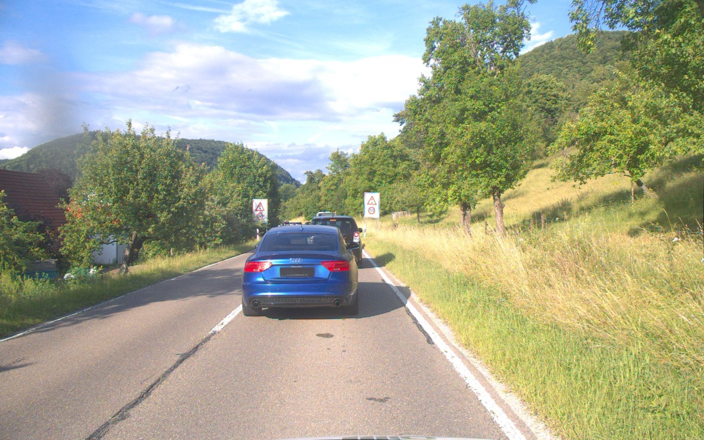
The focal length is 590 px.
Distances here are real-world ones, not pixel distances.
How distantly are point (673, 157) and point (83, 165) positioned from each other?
23.6m

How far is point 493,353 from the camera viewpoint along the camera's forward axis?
6438mm

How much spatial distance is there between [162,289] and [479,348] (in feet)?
29.8

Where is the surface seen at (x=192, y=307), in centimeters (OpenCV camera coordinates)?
(-295, 154, 1055)

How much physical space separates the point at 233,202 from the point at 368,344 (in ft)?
136

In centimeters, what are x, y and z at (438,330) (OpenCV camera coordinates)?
(113, 151, 825)

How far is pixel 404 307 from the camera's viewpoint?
33.4 feet

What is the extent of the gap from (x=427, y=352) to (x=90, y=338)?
4554 mm

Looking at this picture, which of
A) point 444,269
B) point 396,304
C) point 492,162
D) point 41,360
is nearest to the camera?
point 41,360

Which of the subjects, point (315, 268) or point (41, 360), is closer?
point (41, 360)

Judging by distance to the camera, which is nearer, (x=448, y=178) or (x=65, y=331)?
(x=65, y=331)

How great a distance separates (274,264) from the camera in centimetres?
849

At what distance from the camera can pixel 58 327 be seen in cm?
914

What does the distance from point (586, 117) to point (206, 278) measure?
15.2 meters

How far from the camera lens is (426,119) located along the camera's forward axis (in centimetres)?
2677

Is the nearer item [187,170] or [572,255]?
[572,255]

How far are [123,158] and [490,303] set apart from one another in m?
19.9

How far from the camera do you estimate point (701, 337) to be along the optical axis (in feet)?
18.5

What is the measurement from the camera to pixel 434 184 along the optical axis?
2702cm

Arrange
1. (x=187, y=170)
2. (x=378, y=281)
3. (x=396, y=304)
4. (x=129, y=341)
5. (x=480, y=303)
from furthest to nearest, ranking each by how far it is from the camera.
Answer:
(x=187, y=170)
(x=378, y=281)
(x=396, y=304)
(x=480, y=303)
(x=129, y=341)

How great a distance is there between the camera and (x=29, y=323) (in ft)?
30.5

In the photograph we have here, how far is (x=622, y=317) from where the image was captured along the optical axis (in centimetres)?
665

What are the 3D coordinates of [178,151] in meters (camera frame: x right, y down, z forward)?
(-8.14, -2.79, 26.87)
